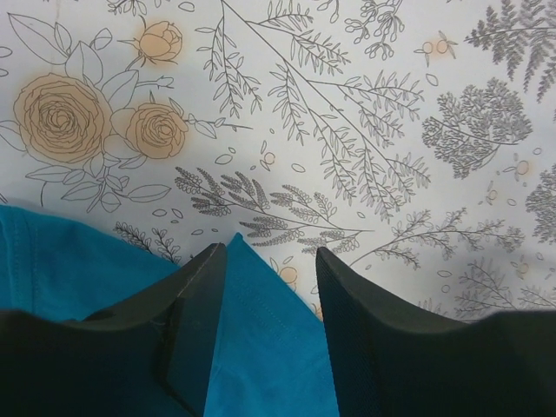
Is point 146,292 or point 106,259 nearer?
point 146,292

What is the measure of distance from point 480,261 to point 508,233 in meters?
0.026

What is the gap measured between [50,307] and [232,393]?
0.108 m

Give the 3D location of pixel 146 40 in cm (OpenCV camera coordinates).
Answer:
(-5.6, -7.7, 15.2)

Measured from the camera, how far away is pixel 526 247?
22.9 centimetres

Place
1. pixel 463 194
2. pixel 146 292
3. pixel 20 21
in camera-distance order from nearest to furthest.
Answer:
pixel 146 292 → pixel 20 21 → pixel 463 194

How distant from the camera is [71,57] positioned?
14.8cm

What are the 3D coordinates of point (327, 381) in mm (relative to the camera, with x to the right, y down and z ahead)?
(35, 105, 210)

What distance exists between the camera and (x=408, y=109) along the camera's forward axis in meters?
0.187

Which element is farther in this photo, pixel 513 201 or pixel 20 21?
pixel 513 201

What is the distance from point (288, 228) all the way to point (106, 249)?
9.3 centimetres

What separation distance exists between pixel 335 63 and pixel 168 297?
143 millimetres

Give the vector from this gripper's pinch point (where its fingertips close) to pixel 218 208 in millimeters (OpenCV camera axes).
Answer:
(-26, -19, 28)

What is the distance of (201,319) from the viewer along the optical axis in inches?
4.11

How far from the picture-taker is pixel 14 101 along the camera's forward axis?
0.147 metres

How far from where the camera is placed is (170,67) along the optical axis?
157mm

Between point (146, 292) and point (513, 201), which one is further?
point (513, 201)

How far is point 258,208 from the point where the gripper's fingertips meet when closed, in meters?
0.039

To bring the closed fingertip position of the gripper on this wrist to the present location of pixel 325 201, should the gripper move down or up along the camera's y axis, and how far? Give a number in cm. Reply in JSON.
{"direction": "up", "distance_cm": 2.4}

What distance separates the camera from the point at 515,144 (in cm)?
20.8

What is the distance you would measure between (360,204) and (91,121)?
0.144 metres

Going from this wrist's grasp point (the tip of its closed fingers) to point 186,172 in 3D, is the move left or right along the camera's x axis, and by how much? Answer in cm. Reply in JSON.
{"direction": "left", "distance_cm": 4.1}

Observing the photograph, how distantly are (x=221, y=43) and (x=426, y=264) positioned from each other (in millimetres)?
175

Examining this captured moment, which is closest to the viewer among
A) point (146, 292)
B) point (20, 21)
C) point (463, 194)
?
point (146, 292)

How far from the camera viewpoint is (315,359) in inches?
8.03

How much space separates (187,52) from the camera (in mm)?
157

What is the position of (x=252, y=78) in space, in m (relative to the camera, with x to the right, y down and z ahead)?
(-0.009, -0.065, 0.166)
